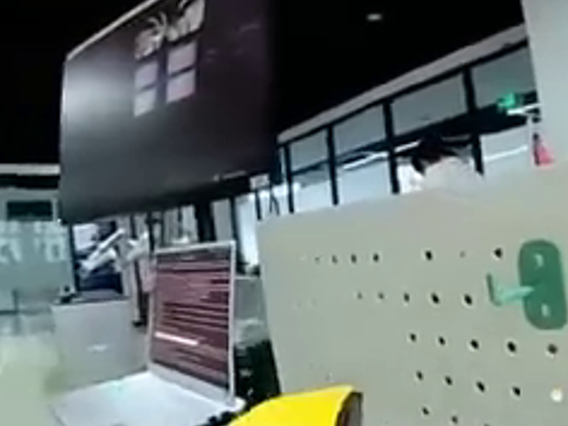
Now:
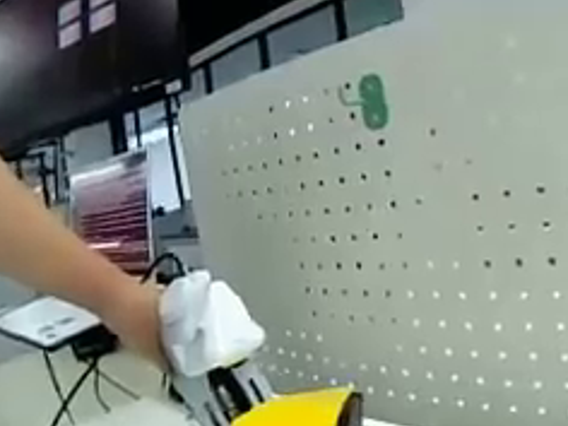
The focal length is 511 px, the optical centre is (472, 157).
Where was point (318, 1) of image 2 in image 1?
[445, 69]
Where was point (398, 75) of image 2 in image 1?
out of view
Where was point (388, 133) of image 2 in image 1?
[567, 340]
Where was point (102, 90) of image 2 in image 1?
[180, 171]
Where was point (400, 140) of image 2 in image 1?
out of view
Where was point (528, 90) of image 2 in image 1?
out of view
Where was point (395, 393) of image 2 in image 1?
out of view
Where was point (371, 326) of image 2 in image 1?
out of view
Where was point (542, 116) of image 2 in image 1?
out of view
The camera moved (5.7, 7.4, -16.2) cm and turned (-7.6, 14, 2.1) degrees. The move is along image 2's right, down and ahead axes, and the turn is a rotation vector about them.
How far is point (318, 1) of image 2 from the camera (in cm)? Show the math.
In image 1: (445, 69)
Lens distortion: too large to triangulate
Depth ≈ 410.7 cm
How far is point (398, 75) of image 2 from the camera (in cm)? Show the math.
In image 1: out of view, so can't triangulate
Depth ≈ 39.4 cm
